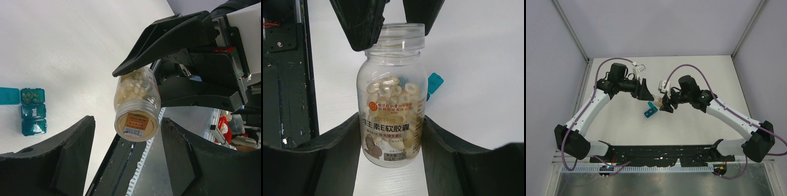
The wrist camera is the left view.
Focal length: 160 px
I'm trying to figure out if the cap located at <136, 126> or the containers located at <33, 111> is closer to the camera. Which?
cap
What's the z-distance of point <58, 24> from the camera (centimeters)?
35.3
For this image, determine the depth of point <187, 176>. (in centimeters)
8.1
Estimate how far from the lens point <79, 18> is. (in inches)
15.2
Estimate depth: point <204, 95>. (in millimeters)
167
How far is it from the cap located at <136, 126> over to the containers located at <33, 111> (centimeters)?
24.0
